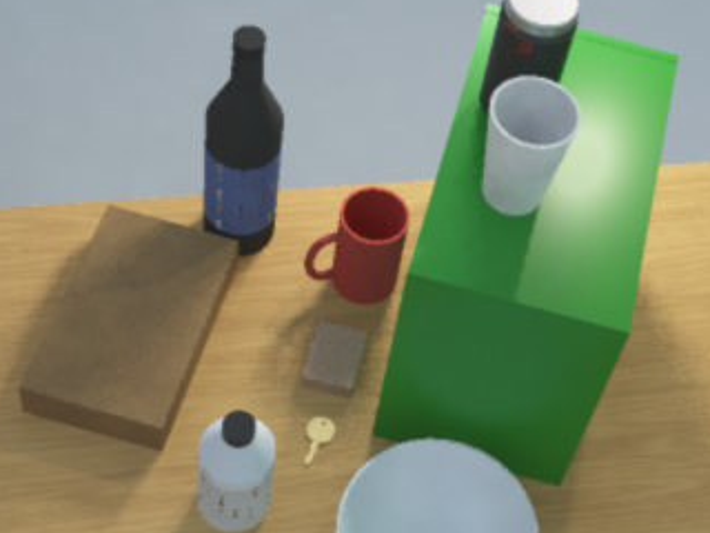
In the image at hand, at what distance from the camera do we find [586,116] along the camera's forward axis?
1352 mm

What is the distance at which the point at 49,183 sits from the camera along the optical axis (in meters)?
2.69

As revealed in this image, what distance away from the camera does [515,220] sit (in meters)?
1.28

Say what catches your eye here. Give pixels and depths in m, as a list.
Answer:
- box (333, 360): 1.499 m
- cup (529, 121): 1.262 m
- mug (360, 258): 1.495 m
- jar (531, 34): 1.232 m

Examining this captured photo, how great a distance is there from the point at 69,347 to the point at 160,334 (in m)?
0.09

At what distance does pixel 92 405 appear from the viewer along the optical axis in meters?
1.42

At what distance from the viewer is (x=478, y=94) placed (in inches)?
53.33

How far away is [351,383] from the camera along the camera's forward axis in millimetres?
1486

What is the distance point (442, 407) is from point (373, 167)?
141.7 centimetres

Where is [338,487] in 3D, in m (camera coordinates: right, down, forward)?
(-0.015, 0.211, 1.446)

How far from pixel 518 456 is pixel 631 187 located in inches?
11.68

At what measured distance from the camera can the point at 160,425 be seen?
4.636 feet

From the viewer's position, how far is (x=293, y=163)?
277.0 centimetres

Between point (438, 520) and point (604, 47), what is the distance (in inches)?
18.86

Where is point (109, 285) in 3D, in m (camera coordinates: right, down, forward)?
(-0.241, 0.018, 1.492)
